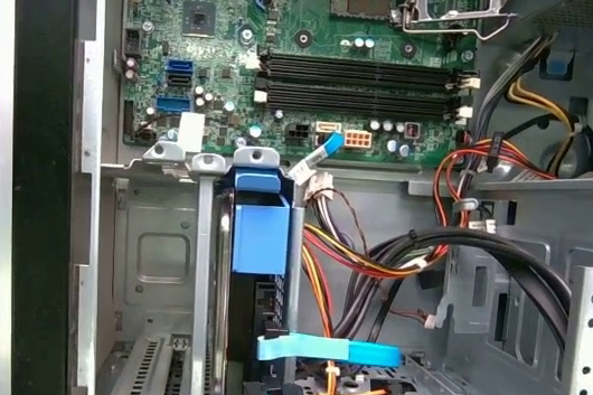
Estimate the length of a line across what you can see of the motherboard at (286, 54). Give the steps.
Physical span ≈ 24.5 cm
Edges: (123, 46), (474, 65)
Span in pixels = √((474 − 123)² + (65 − 46)²) = 352 px
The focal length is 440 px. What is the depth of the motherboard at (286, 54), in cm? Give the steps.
Depth = focal length × physical span ÷ span in pixels = 440 × 24.5 ÷ 352 = 30.6 cm
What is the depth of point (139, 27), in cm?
29.2
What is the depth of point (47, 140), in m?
0.14
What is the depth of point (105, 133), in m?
0.27
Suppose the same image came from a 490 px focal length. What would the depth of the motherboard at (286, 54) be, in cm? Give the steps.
Depth = focal length × physical span ÷ span in pixels = 490 × 24.5 ÷ 352 = 34.1 cm
